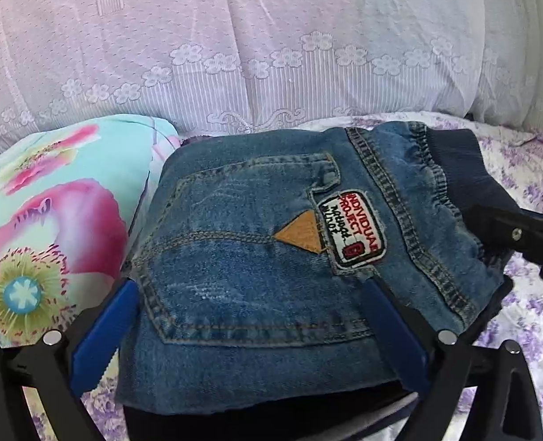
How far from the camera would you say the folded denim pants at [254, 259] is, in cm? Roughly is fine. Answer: 12
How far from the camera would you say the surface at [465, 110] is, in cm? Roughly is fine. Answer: 42
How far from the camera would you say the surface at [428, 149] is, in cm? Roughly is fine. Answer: 14
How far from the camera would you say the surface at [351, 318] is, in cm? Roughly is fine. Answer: 10
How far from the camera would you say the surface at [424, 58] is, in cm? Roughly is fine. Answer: 36
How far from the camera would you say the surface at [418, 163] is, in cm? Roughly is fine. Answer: 14
